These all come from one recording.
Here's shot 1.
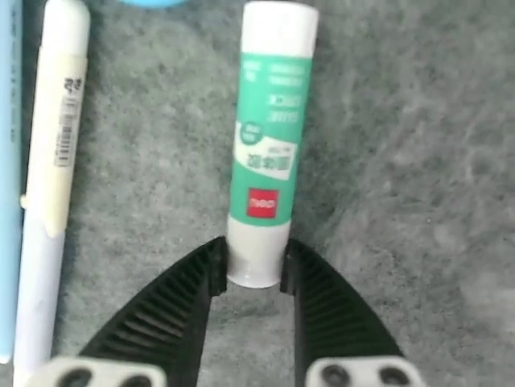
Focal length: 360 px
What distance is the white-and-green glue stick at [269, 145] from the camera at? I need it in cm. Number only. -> 10.1
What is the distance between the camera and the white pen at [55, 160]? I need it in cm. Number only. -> 11.1
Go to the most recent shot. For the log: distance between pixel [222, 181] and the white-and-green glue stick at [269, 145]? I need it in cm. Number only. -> 2.8
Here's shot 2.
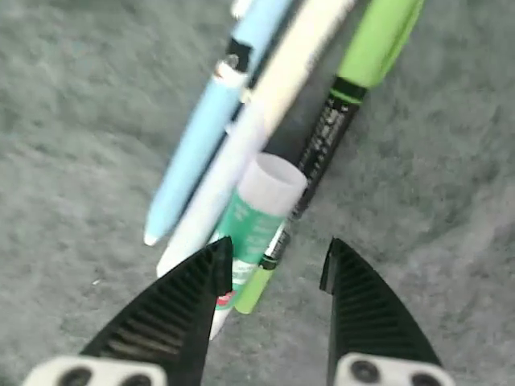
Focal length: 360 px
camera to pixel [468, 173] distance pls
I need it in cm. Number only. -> 13.3
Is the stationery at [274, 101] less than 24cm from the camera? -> yep
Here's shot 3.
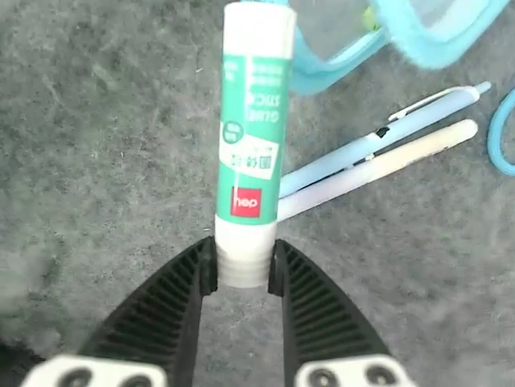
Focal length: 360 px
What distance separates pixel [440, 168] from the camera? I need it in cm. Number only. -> 21.9
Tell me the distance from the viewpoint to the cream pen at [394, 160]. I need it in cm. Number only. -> 20.4
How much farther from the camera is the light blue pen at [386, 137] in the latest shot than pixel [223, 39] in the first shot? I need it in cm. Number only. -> 9.2
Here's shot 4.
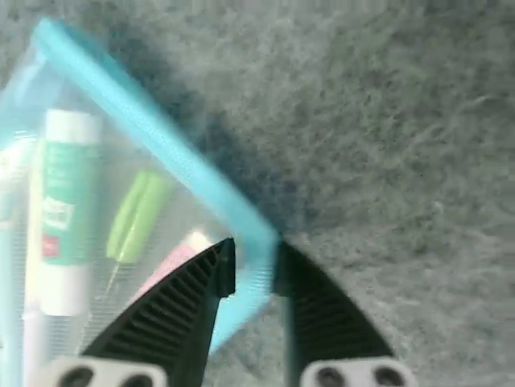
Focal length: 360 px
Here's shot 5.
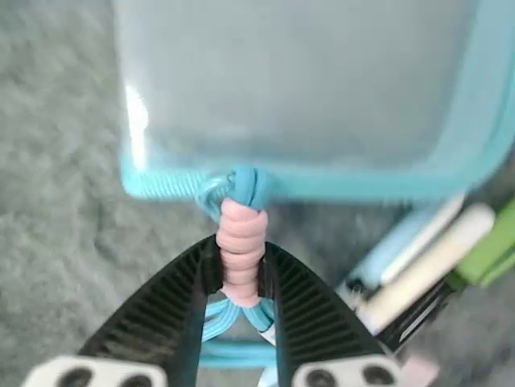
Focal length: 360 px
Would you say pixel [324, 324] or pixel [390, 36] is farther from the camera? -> pixel [390, 36]
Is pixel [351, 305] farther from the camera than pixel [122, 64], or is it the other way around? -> pixel [351, 305]
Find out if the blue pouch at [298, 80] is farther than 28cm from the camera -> nope
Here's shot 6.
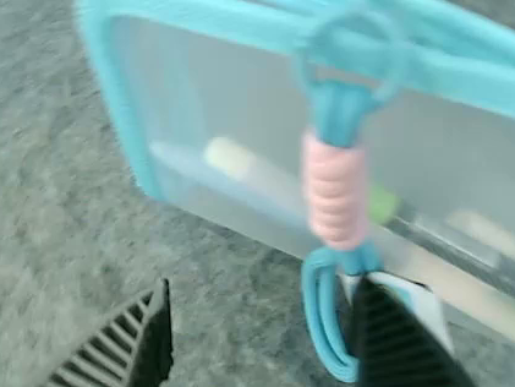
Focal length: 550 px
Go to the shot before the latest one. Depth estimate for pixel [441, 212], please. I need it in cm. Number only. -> 14.3
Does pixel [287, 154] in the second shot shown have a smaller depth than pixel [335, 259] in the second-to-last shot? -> yep
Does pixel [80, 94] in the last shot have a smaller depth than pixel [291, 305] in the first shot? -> nope
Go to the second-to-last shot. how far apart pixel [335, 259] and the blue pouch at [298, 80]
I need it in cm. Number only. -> 7.6
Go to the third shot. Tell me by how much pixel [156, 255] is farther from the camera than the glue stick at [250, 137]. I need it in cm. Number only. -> 10.2
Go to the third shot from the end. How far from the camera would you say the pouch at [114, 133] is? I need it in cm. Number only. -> 14.4
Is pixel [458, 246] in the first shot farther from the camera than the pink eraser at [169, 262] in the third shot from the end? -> nope
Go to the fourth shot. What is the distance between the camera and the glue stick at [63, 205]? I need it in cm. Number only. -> 14.8
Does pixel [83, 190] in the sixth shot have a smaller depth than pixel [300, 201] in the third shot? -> nope
